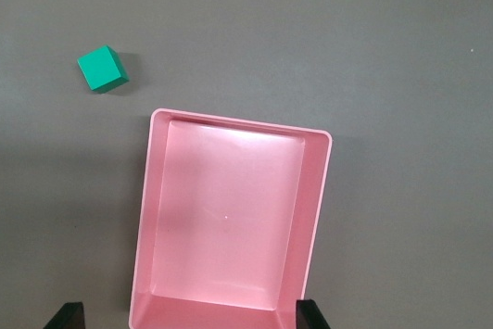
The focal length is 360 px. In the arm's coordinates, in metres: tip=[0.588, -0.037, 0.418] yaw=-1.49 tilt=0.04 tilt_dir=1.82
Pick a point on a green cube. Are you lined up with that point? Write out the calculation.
Green cube: pixel (102, 68)
Spot straight below the gripper: (214, 180)
Error right in the picture ≈ -0.159 m
Error up in the picture ≈ 0.172 m
Picture right, in the arm's axes = (cos(yaw), sin(yaw)) = (cos(-1.49), sin(-1.49)) = (0.081, -0.997)
Picture up, in the arm's axes = (-sin(yaw), cos(yaw)) = (0.997, 0.081)
Move = error right · picture right + error up · picture up = -0.159 · (0.081, -0.997) + 0.172 · (0.997, 0.081) = (0.159, 0.172) m
Target = tip + move = (0.588, -0.037) + (0.159, 0.172) = (0.747, 0.135) m
Length of the move = √(0.159² + 0.172²) = 0.234 m
Lined up (within 0.02 m)? 0.234 ≥ 0.02, so no
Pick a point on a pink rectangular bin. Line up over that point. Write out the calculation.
Pink rectangular bin: pixel (233, 187)
Spot straight below the gripper: (214, 180)
Error right in the picture ≈ 0.032 m
Error up in the picture ≈ -0.012 m
Picture right, in the arm's axes = (cos(yaw), sin(yaw)) = (cos(-1.49), sin(-1.49)) = (0.081, -0.997)
Picture up, in the arm's axes = (-sin(yaw), cos(yaw)) = (0.997, 0.081)
Move = error right · picture right + error up · picture up = 0.032 · (0.081, -0.997) + (-0.012) · (0.997, 0.081) = (-0.009, -0.033) m
Target = tip + move = (0.588, -0.037) + (-0.009, -0.033) = (0.579, -0.070) m
Length of the move = √((-0.009)² + (-0.033)²) = 0.034 m
Already lined up (within 0.02 m)? 0.034 ≥ 0.02, so no
